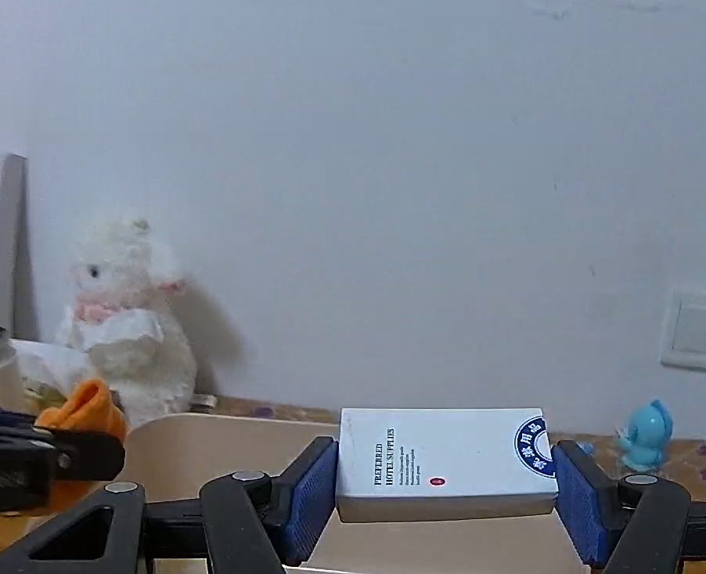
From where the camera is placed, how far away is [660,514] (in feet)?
0.246

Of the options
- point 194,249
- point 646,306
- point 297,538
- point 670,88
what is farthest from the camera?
point 194,249

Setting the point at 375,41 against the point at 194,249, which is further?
the point at 194,249

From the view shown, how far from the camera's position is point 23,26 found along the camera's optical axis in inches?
24.62

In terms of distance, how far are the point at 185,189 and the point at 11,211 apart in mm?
258

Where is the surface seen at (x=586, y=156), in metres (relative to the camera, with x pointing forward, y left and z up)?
(0.521, -0.221, 0.129)

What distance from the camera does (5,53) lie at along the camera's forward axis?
0.640 m

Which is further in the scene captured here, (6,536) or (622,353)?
(622,353)

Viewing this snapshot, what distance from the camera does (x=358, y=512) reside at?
123mm

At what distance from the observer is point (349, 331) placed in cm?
61.9

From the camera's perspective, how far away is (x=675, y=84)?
482mm

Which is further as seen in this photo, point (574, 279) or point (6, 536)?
point (574, 279)

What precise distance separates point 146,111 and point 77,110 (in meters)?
0.107

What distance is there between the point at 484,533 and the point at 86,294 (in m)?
0.437

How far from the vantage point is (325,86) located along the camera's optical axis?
1.849 ft

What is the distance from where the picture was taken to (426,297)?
1.939ft

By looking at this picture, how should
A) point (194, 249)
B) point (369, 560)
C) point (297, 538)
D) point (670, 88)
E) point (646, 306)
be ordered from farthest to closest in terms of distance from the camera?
point (194, 249)
point (646, 306)
point (670, 88)
point (369, 560)
point (297, 538)

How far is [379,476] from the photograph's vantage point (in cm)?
12.5

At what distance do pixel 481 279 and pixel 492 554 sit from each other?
11.53 inches

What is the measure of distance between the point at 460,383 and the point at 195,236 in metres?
0.331

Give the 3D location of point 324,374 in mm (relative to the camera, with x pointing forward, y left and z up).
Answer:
(639, 32, -96)

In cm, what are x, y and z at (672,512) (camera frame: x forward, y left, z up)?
(7.5, -4.8, -3.5)

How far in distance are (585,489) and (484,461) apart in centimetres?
2.9
